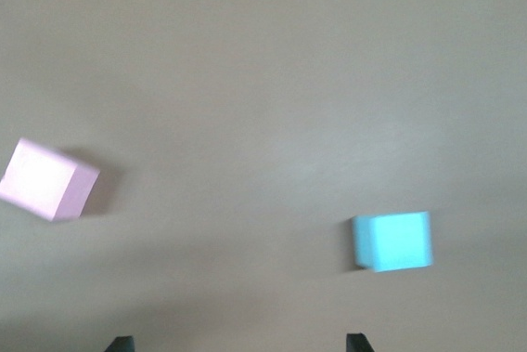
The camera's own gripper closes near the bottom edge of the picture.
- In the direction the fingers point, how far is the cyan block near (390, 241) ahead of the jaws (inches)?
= 8.7
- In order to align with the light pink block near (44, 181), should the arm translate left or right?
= left
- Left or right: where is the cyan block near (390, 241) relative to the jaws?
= right
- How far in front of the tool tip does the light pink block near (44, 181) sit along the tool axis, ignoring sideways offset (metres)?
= 0.208
